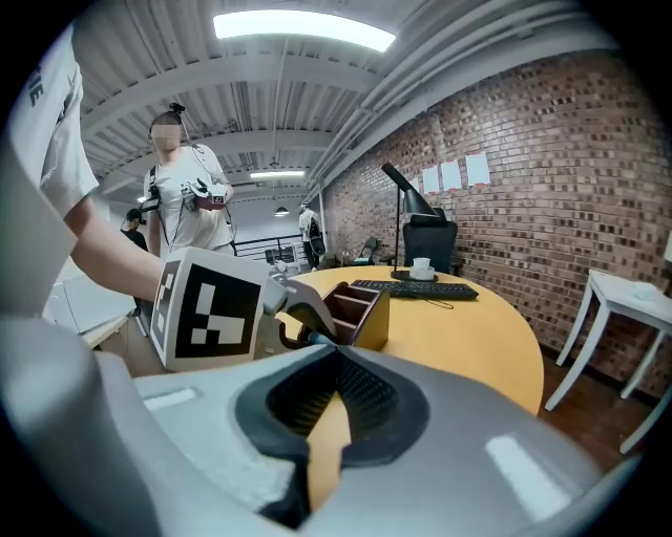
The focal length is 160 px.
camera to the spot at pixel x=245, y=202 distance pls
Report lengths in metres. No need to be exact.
4.2 m
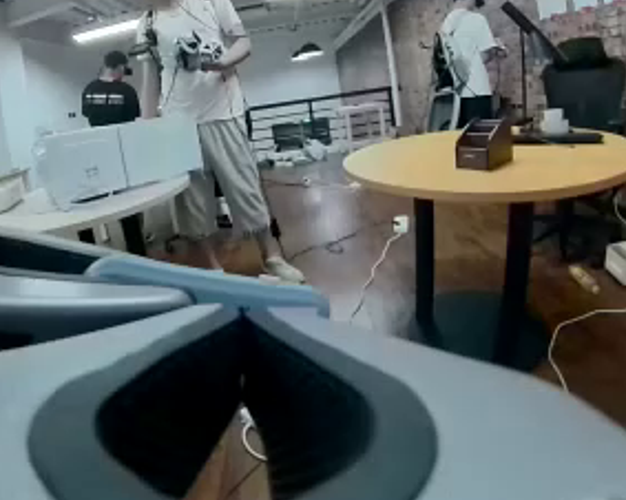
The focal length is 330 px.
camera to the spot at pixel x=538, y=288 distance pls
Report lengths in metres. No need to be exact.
1.6 m
